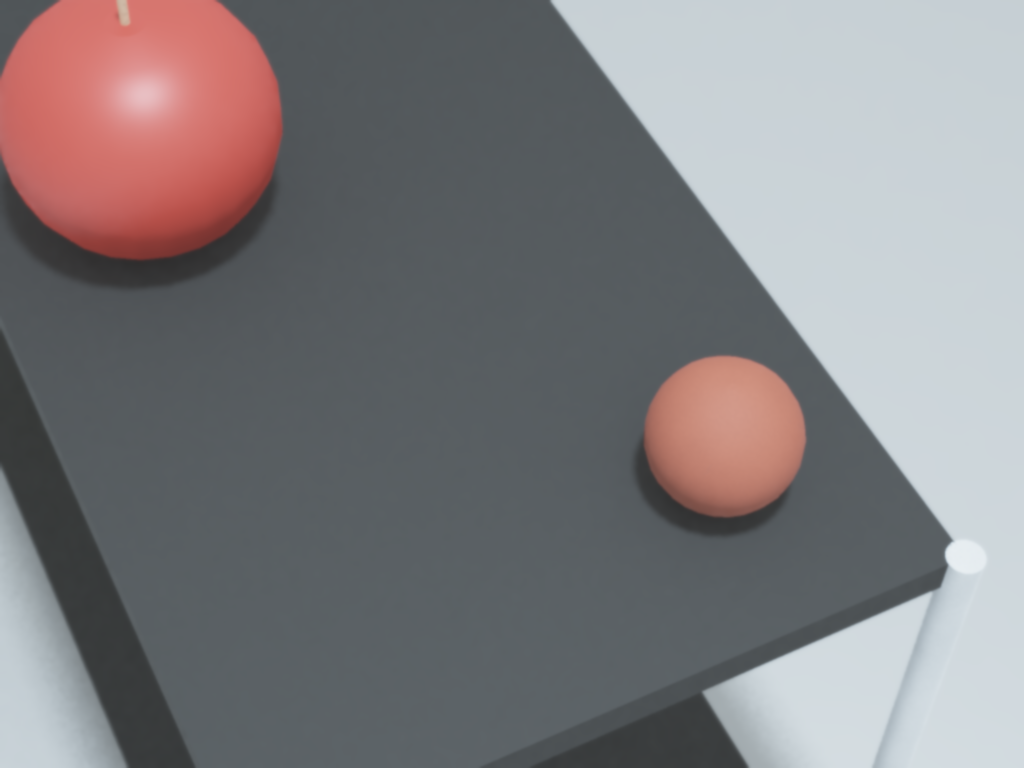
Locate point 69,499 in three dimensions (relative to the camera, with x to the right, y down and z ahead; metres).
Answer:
(-0.167, 0.043, 0.774)

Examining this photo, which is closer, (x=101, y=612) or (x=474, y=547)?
(x=474, y=547)

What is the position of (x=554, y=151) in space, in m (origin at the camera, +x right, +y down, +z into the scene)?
(0.012, -0.068, 0.598)

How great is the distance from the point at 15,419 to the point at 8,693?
0.380 feet

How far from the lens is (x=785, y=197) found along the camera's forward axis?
896mm

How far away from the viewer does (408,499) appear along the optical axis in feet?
1.71

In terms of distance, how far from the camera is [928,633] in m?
0.54

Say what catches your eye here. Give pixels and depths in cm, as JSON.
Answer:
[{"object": "ball", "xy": [724, 436], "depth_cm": 49.0}]

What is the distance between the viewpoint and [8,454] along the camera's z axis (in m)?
0.79

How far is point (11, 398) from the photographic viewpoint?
0.80 metres

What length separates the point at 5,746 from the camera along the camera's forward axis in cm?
72.1

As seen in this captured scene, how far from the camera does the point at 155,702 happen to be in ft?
2.37

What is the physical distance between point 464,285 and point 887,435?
0.30 metres

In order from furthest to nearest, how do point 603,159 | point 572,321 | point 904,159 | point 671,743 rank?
point 904,159
point 671,743
point 603,159
point 572,321

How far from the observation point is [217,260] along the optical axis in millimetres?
568

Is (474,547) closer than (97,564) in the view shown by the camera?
Yes

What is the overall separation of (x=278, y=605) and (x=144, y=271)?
4.56 inches

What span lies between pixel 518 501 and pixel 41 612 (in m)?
0.30
